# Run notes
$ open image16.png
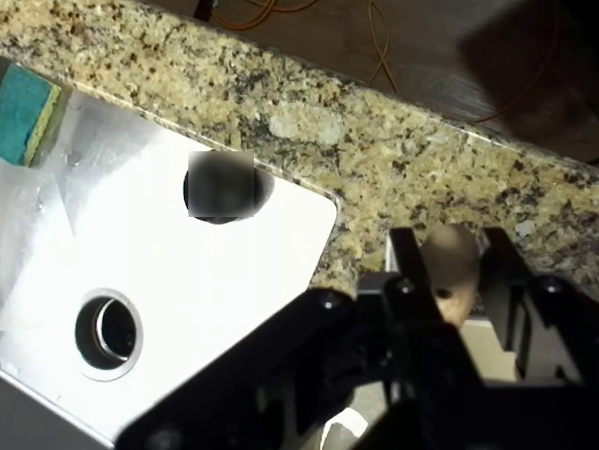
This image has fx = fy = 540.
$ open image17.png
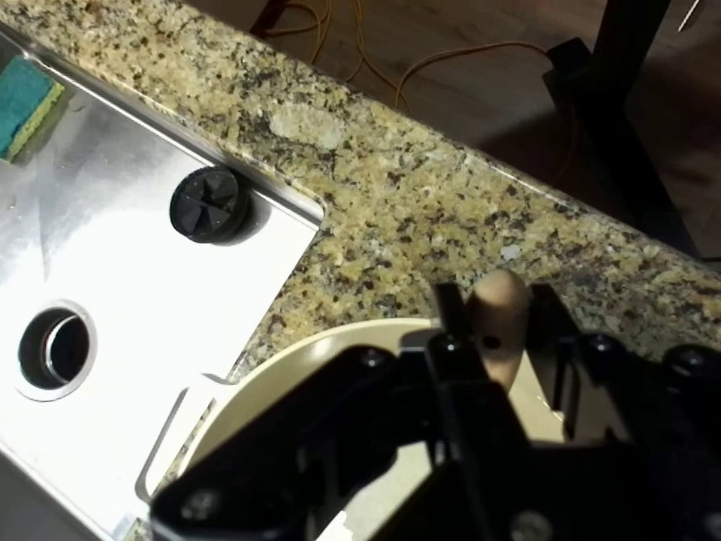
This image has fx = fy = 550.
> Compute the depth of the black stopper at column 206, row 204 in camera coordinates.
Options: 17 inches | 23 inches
23 inches
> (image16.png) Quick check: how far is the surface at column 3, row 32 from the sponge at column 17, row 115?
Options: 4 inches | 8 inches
8 inches
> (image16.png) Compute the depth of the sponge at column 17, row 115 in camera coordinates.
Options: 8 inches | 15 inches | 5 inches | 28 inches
28 inches
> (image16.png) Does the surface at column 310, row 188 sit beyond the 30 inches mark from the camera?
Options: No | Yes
No
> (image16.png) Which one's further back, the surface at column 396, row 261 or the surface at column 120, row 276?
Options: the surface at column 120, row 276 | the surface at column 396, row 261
the surface at column 120, row 276
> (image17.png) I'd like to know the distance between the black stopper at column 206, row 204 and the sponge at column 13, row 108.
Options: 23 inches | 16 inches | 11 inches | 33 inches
11 inches
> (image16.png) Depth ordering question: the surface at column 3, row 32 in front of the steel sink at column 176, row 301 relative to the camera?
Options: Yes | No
Yes
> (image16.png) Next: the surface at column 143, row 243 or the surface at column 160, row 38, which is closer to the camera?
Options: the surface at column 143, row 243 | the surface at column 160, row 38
the surface at column 160, row 38
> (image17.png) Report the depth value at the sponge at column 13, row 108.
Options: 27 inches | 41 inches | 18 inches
27 inches
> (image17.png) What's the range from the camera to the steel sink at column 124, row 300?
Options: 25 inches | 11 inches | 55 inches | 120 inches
25 inches
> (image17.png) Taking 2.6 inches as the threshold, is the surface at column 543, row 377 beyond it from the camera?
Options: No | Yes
Yes
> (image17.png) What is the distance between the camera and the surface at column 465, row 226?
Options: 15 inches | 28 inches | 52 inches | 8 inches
15 inches
